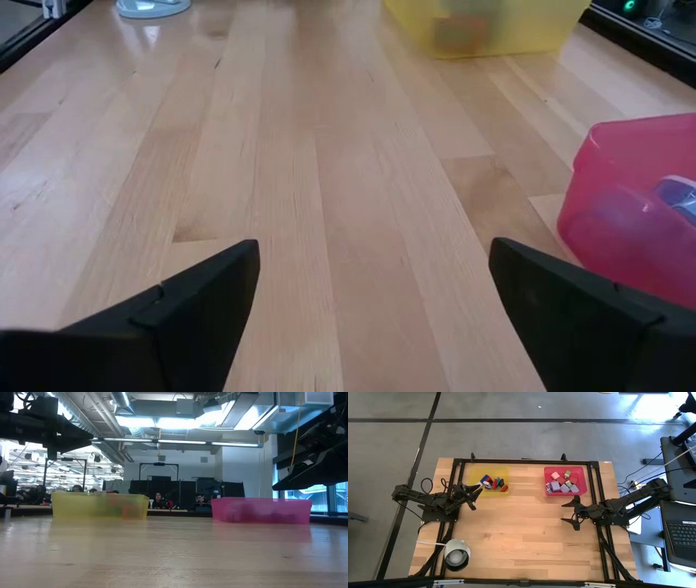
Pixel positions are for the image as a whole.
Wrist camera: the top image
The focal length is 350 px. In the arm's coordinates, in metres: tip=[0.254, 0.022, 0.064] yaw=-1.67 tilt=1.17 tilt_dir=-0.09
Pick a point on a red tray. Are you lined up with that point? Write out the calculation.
Red tray: pixel (642, 207)
Going straight down, the gripper lands at: (372, 362)
Gap right in the picture ≈ 0.121 m
Gap up in the picture ≈ 0.044 m
Picture right, in the arm's axes = (cos(yaw), sin(yaw)) = (cos(-1.67), sin(-1.67)) = (-0.099, -0.995)
Picture up, in the arm's axes = (-sin(yaw), cos(yaw)) = (0.995, -0.099)
Move = gap right · picture right + gap up · picture up = 0.121 · (-0.099, -0.995) + 0.044 · (0.995, -0.099) = (0.032, -0.125) m
New position = tip + move = (0.254, 0.022) + (0.032, -0.125) = (0.286, -0.103) m
Distance to move = √(0.032² + (-0.125)²) = 0.129 m
Lined up (within 0.02 m)? 0.129 ≥ 0.02, so no
